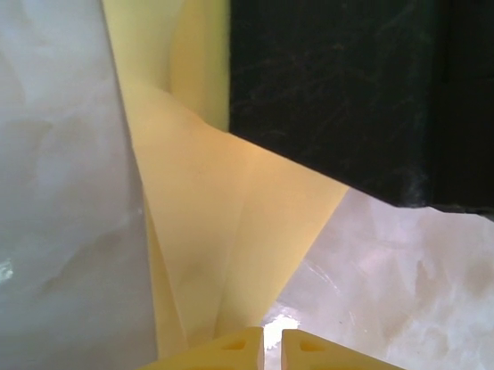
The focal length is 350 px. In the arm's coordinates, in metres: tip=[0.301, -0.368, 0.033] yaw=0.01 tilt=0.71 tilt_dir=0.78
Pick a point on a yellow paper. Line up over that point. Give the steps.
Yellow paper: pixel (238, 213)
Spot straight below the gripper: (246, 328)
Error right in the picture ≈ -0.004 m
Error up in the picture ≈ 0.035 m
Picture right, in the arm's axes = (cos(yaw), sin(yaw)) = (cos(0.01), sin(0.01)) = (1.000, 0.010)
Picture up, in the arm's axes = (-sin(yaw), cos(yaw)) = (-0.010, 1.000)
Move = error right · picture right + error up · picture up = -0.004 · (1.000, 0.010) + 0.035 · (-0.010, 1.000) = (-0.004, 0.035) m
Target = tip + move = (0.301, -0.368) + (-0.004, 0.035) = (0.297, -0.333) m
Length of the move = √((-0.004)² + 0.035²) = 0.035 m
Lined up before the move (within 0.02 m)? 0.035 ≥ 0.02, so no
